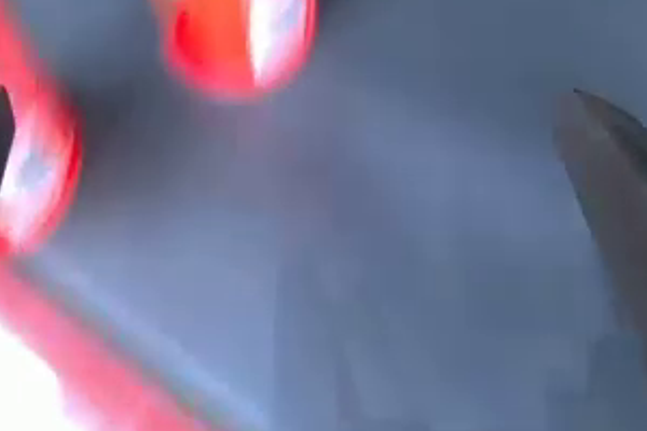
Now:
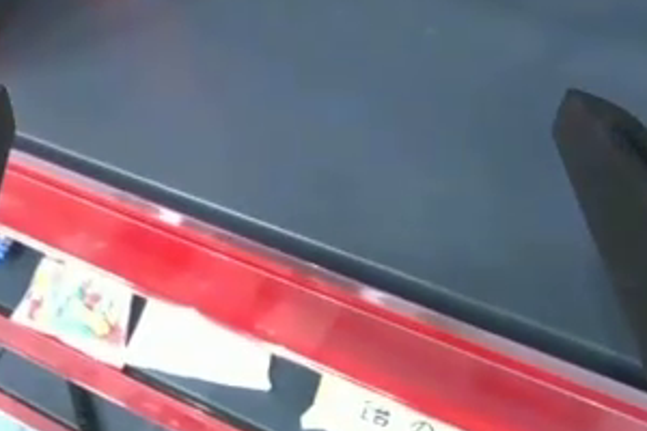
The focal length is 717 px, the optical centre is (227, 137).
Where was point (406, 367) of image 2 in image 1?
out of view
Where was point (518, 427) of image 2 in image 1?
out of view
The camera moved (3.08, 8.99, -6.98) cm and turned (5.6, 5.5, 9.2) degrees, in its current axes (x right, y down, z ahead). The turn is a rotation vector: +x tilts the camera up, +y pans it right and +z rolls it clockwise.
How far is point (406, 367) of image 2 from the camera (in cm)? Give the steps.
Match in image 1: out of view, so can't triangulate
Depth ≈ 23.0 cm
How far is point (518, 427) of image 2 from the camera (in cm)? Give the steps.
Match in image 1: out of view, so can't triangulate
Depth ≈ 22.0 cm
